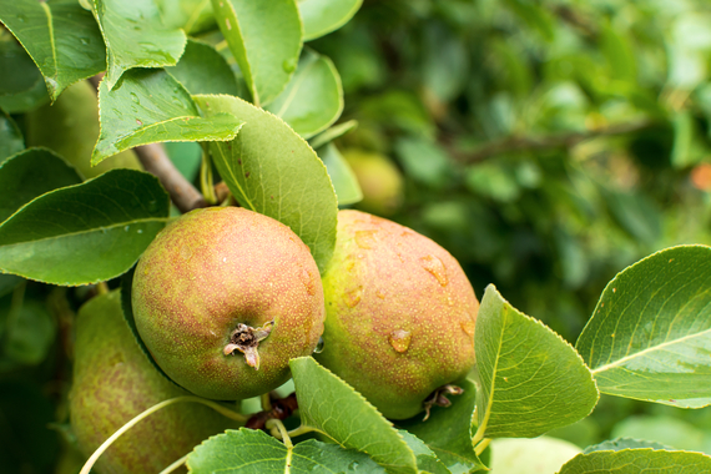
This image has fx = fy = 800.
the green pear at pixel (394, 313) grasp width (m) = 0.066
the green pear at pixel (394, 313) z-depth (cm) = 25.5
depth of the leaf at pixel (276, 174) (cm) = 25.5
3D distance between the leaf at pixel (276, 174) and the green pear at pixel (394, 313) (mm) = 58
